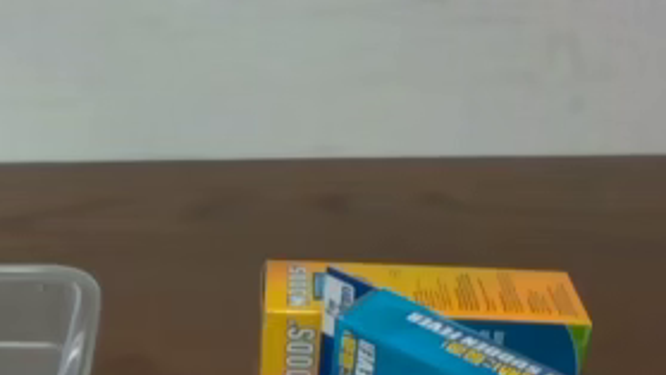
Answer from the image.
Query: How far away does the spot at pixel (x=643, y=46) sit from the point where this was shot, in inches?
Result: 25.2 inches
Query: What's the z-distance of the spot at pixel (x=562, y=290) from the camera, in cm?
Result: 36.5 centimeters
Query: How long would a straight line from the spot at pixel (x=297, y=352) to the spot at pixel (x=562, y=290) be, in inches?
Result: 4.8 inches
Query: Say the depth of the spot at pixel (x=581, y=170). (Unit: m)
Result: 0.643 meters
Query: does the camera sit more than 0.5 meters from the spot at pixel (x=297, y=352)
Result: no
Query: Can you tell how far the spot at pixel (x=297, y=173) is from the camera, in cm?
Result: 60.7 centimeters
